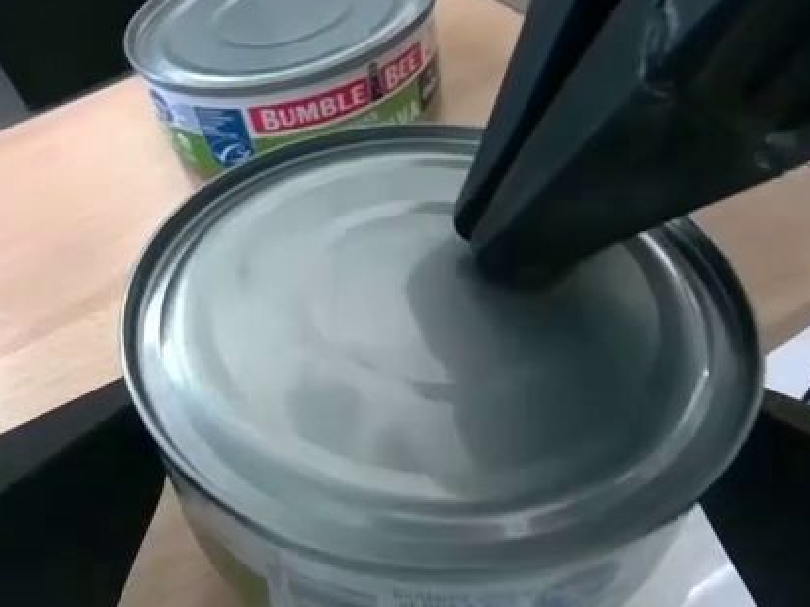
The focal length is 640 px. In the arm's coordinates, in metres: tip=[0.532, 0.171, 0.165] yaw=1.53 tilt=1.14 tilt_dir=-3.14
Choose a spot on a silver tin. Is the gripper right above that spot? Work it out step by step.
Silver tin: pixel (443, 360)
Spot straight below the gripper: (426, 389)
Gap right in the image ≈ 0.002 m
Gap up in the image ≈ -0.008 m (as if seen from straight overhead; perspective puts the point's pixel above the landing spot)
Image right, in the arm's axes = (cos(yaw), sin(yaw)) = (cos(1.53), sin(1.53)) = (0.041, 0.999)
Image up, in the arm's axes = (-sin(yaw), cos(yaw)) = (-0.999, 0.041)
Move = gap right · image right + gap up · image up = 0.002 · (0.041, 0.999) + (-0.008) · (-0.999, 0.041) = (0.008, 0.002) m
Goal = tip + move = (0.532, 0.171) + (0.008, 0.002) = (0.540, 0.173) m
Distance to move = √(0.008² + 0.002²) = 0.008 m
Lined up (within 0.02 m)? 0.008 < 0.02, so yes
